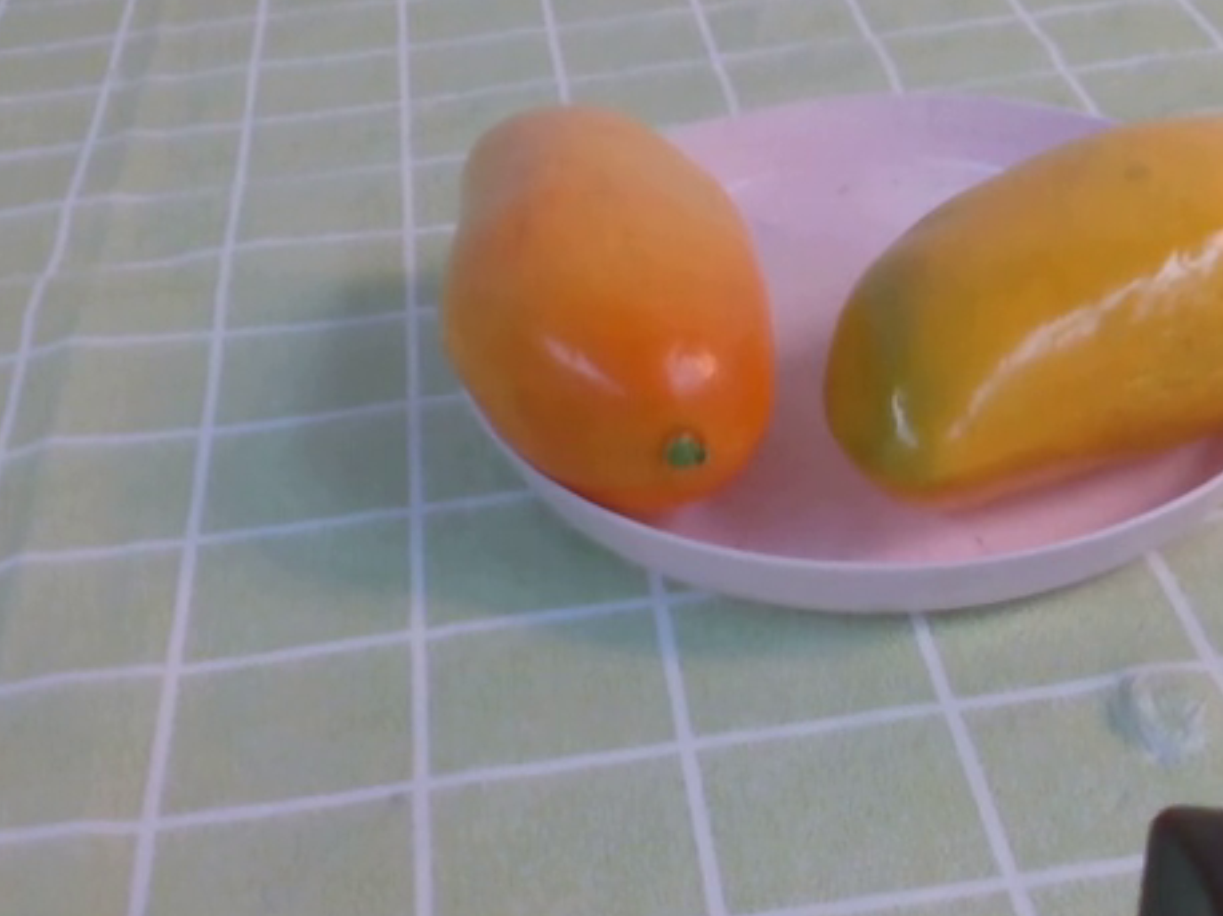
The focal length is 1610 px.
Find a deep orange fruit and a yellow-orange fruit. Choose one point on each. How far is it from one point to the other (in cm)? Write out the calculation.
Deep orange fruit: pixel (602, 300), depth ~ 28.9 cm
Yellow-orange fruit: pixel (1090, 300), depth ~ 27.9 cm
Gap in the image plane ~ 8.5 cm
Depth gap = 28.9 - 27.9 = 1.0 cm
Distance = sqrt(gap in the image plane**2 + depth gap**2) = sqrt(8.5**2 + 1.0**2) = 8.6 cm
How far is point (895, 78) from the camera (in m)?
0.468
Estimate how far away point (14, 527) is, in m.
0.353
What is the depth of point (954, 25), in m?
0.490
